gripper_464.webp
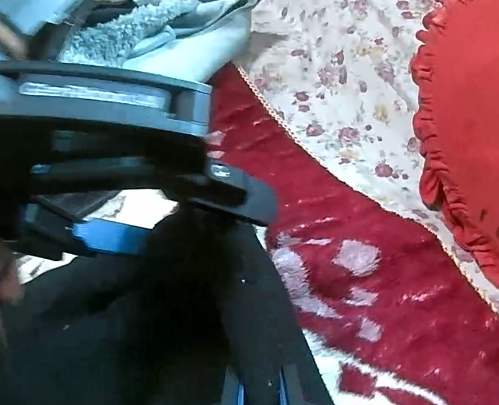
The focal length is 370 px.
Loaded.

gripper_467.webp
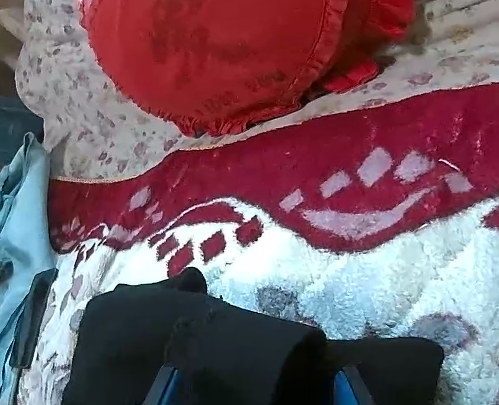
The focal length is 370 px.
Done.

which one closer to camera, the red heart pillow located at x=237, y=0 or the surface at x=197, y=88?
the red heart pillow located at x=237, y=0
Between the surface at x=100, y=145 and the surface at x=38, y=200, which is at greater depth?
the surface at x=100, y=145
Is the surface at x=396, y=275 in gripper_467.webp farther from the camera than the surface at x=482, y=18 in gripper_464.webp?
no
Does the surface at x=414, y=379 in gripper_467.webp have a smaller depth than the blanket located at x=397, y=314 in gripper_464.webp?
yes
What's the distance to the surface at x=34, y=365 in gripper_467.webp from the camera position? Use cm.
roughly 38.5 centimeters
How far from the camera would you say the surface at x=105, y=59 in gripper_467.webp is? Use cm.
roughly 46.1 centimeters
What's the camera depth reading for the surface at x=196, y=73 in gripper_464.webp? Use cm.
roughly 44.7 centimeters
